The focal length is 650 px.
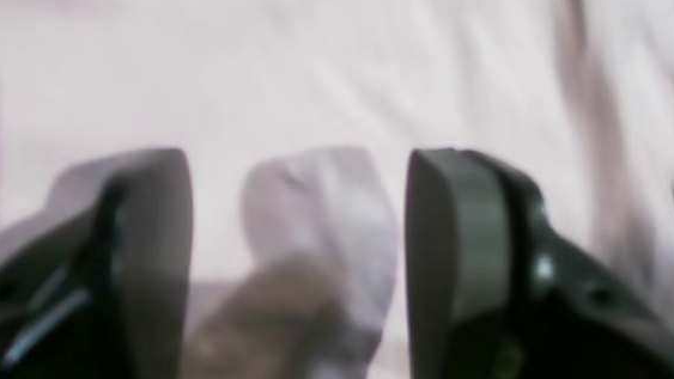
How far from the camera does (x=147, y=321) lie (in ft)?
0.31

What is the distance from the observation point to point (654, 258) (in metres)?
0.19

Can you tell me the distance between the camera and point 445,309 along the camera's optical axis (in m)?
0.09

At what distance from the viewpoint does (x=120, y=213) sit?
0.286ft

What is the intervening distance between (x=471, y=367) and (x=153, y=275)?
49mm

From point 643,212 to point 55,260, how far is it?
0.16m

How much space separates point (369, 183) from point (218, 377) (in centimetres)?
5.8

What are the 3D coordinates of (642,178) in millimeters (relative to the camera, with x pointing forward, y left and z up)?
(187, -86, 3)

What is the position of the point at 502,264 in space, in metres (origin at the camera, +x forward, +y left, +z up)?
(0.085, -0.021, -0.010)

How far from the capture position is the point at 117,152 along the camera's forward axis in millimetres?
141

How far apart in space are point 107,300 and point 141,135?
6.7cm

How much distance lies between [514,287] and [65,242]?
0.197 ft

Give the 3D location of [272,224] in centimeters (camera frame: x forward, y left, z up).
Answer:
(15.1, 1.5, -0.8)

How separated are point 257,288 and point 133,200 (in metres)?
0.06

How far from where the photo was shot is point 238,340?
14.5 centimetres

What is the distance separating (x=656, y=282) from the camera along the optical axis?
0.19 metres

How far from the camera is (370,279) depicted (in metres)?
0.15

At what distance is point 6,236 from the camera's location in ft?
0.42
